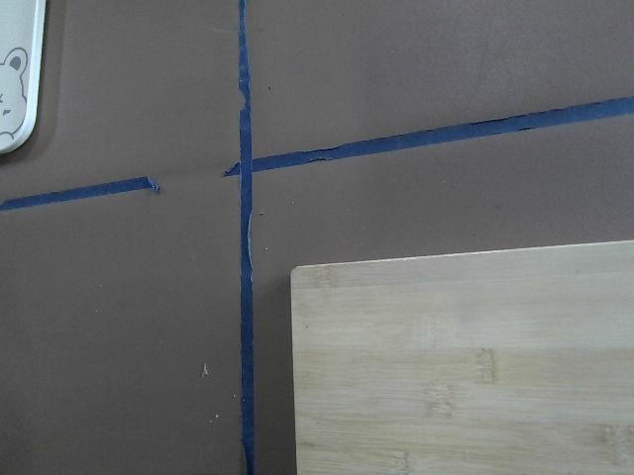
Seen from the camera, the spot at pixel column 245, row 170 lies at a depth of 0.347 m.
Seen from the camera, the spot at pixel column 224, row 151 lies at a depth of 0.356 m.
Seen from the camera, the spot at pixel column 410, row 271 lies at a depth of 0.280 m.
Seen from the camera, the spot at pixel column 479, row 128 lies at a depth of 0.291 m.
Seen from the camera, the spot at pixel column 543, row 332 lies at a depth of 0.251 m.
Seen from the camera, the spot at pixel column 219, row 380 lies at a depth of 0.328 m.
